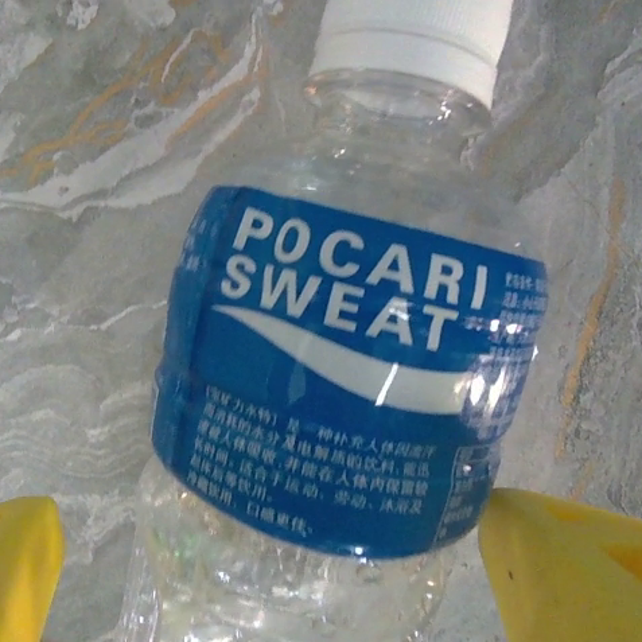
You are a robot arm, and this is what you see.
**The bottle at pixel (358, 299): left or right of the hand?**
Hmm, right.

